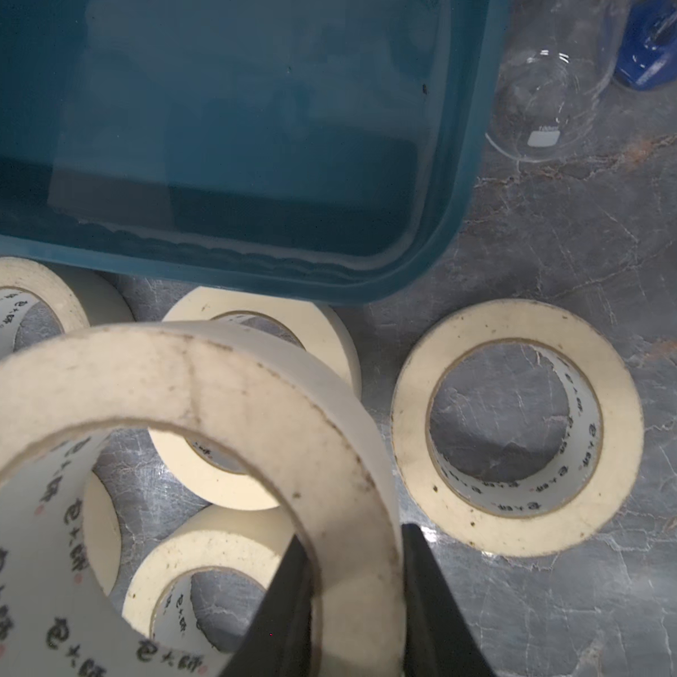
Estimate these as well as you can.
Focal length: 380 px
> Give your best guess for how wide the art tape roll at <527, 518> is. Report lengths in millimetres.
114mm
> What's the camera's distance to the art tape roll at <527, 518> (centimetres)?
18.1cm
